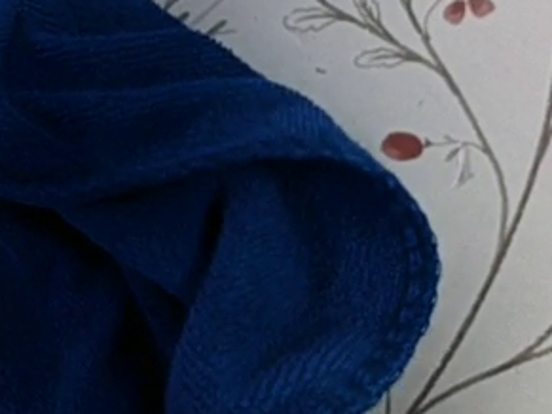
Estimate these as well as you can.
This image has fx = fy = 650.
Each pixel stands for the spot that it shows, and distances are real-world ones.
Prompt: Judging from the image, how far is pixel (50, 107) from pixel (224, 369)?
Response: Approx. 59 millimetres

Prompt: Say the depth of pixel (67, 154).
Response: Approx. 113 millimetres

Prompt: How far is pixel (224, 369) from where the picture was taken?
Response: Approx. 91 millimetres

